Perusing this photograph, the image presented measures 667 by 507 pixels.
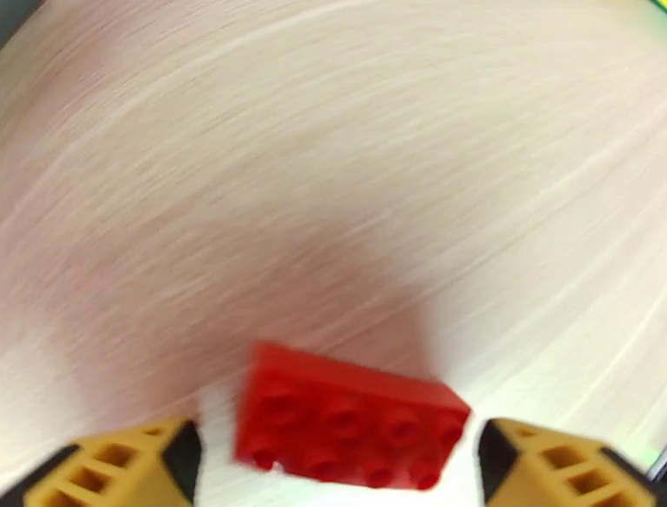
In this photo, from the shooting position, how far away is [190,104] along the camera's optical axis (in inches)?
3.46

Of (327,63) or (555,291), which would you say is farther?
(555,291)

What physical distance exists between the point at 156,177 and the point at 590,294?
0.532 ft

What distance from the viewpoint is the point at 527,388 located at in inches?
4.66

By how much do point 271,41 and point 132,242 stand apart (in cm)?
6.9

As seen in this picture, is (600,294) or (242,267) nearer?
(242,267)

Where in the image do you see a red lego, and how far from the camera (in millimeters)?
[350, 415], 80 millimeters

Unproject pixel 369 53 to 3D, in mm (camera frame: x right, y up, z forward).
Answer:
(11, 59, 95)

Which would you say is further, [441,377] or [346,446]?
[441,377]

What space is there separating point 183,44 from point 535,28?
0.129 meters

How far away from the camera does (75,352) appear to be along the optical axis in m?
0.087

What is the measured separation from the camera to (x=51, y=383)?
86 millimetres

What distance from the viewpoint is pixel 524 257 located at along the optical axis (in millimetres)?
111

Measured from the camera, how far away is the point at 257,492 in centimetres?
10.3

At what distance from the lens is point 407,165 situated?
0.101m

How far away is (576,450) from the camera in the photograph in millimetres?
63

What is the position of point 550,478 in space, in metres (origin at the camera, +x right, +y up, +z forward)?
(0.047, -0.048, 0.055)

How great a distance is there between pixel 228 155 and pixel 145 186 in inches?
0.97
